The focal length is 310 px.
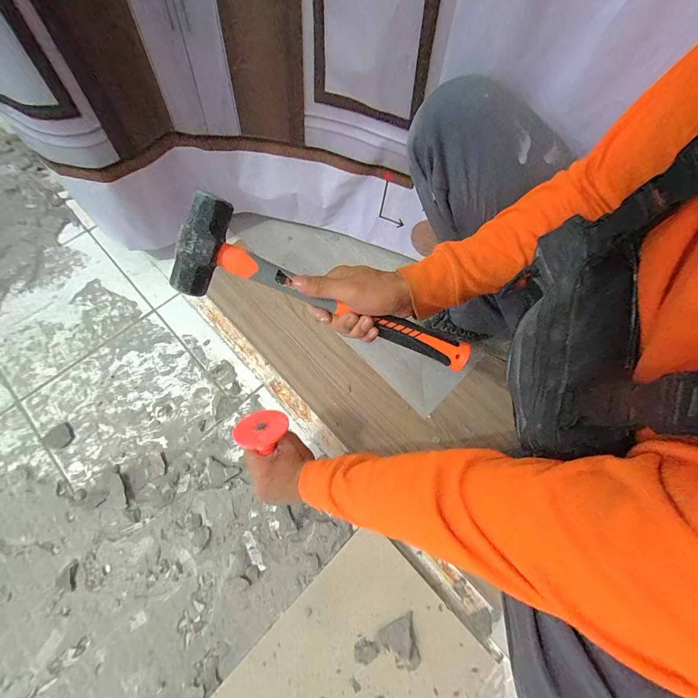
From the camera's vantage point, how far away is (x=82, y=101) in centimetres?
45.0

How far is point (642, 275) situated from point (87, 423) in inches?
34.02

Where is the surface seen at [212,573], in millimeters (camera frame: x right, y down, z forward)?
(-232, 380, 527)

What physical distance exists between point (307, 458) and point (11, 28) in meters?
0.64

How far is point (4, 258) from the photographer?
0.74 metres

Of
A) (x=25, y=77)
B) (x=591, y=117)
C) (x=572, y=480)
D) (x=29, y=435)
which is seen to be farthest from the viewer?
(x=29, y=435)

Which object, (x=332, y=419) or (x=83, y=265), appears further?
(x=83, y=265)

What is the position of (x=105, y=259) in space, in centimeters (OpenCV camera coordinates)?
(-58.3, -21.4, 74.3)

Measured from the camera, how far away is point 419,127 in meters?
0.38

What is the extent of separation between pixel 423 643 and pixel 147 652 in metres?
0.43

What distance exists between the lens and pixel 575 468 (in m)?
0.20

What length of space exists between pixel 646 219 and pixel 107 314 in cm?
89.6

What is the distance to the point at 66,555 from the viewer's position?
52.7 centimetres

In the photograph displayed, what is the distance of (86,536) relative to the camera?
1.761 feet

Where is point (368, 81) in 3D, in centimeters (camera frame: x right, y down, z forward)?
(2.9, -39.9, 46.4)

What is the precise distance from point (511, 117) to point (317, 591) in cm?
71.6

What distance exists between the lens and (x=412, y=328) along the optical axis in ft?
1.24

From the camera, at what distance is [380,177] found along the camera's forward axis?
23.61 inches

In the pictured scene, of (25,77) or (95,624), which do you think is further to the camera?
(95,624)

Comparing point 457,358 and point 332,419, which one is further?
point 332,419

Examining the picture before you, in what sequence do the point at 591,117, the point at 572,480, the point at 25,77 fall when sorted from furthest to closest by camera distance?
the point at 25,77
the point at 591,117
the point at 572,480

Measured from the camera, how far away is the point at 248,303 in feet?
2.32

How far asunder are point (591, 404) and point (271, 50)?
62.1 cm
